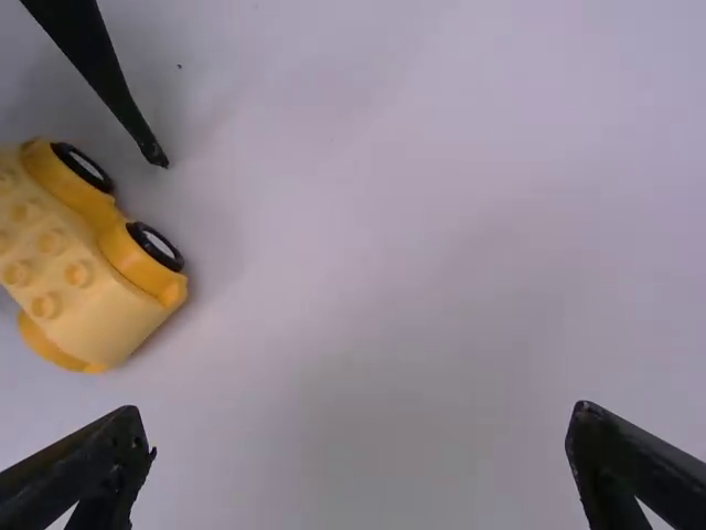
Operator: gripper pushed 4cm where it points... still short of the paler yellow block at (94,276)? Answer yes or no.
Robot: Yes
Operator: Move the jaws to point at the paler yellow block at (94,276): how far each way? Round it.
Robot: Left 9cm, up 0cm
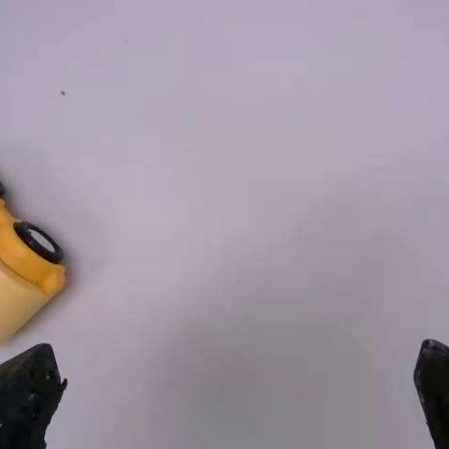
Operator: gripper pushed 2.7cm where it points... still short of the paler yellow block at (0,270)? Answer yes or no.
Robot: Yes
